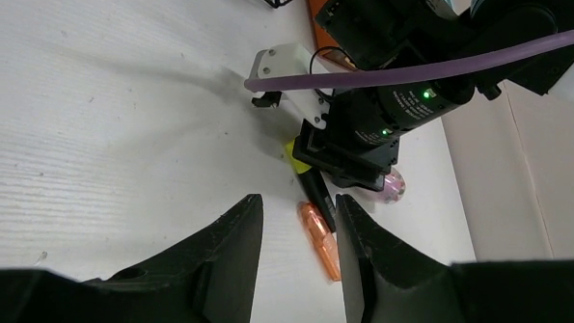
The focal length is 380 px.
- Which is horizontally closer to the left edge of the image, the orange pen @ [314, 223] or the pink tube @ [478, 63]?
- the orange pen
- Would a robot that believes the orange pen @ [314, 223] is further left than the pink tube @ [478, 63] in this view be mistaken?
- no
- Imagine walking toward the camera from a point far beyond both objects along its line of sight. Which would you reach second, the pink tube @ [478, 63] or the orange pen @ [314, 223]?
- the pink tube
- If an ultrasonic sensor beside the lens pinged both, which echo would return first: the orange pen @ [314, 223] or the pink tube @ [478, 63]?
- the pink tube
